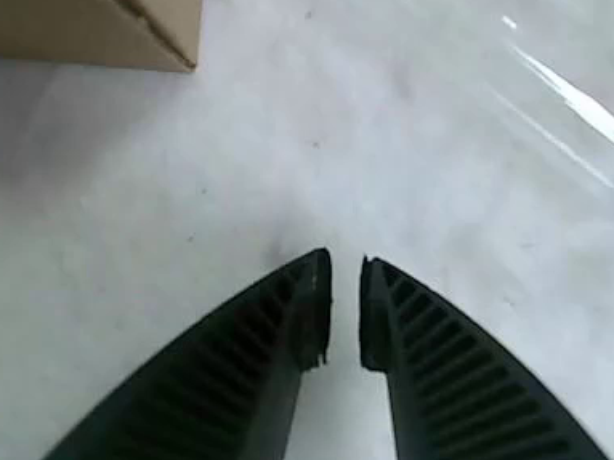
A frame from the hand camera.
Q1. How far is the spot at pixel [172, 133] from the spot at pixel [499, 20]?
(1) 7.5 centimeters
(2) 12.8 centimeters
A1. 1

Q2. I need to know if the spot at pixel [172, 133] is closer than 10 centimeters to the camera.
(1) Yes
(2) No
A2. 2

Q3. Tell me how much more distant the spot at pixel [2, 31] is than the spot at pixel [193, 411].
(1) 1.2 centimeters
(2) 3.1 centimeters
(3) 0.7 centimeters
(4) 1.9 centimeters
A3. 2

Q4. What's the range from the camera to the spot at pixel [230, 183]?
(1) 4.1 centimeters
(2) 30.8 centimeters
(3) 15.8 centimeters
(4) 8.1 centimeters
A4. 3

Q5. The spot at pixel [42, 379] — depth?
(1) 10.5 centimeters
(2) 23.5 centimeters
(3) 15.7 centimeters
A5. 3

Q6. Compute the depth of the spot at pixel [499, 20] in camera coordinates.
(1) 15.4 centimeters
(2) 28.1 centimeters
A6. 1

